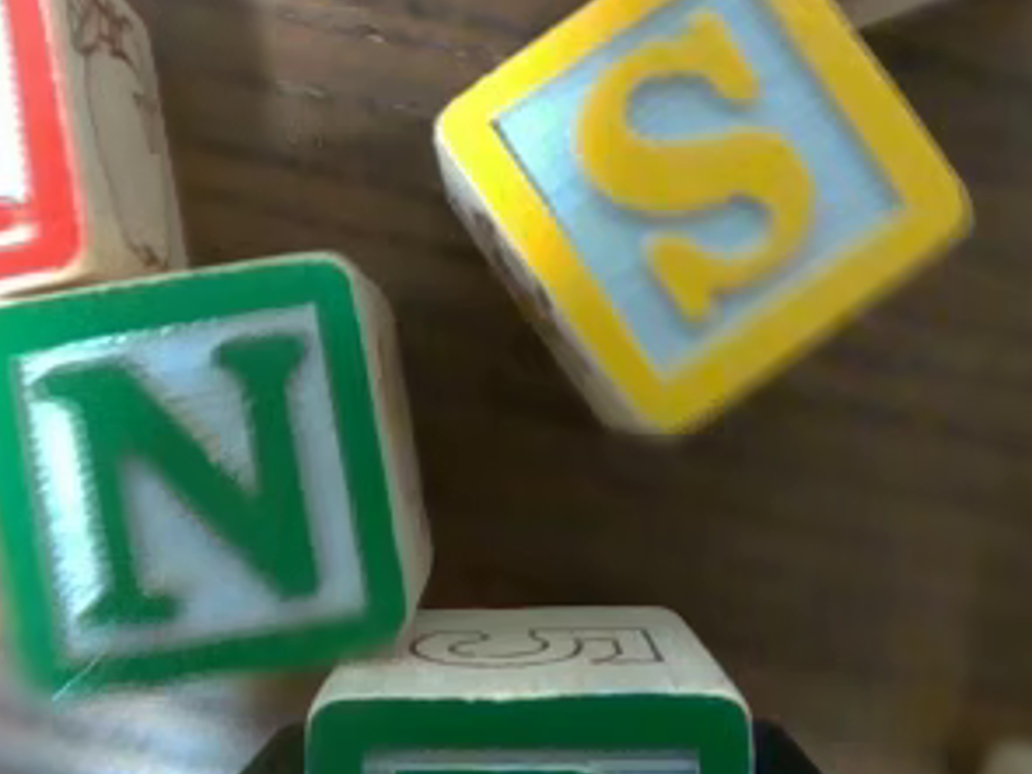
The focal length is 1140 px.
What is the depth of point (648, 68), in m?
0.084
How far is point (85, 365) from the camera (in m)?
0.083
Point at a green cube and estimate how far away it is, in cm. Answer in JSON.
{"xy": [194, 439], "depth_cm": 8.3}
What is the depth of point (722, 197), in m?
0.084
